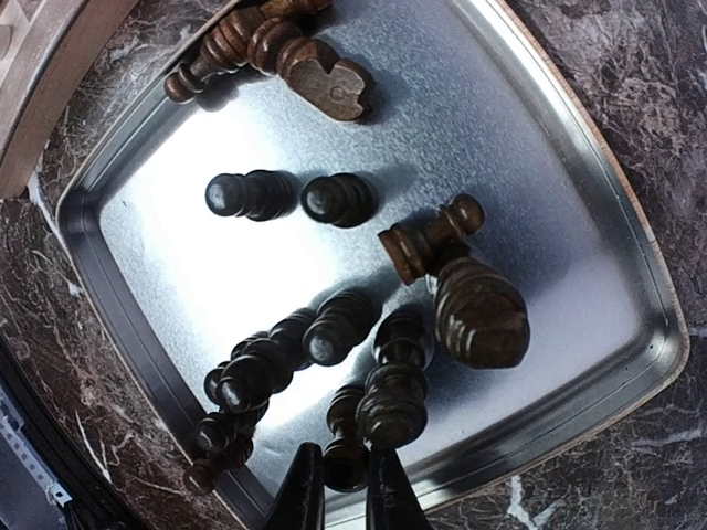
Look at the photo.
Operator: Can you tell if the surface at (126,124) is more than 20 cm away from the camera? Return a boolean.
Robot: false
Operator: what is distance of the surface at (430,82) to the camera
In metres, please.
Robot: approx. 0.099 m
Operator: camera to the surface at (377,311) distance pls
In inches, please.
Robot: approx. 4.7 in
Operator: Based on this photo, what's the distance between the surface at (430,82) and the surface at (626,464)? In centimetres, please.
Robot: approx. 16.9 cm
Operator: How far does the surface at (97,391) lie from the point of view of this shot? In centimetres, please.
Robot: approx. 16.2 cm
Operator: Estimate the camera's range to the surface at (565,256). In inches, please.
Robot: approx. 4.1 in
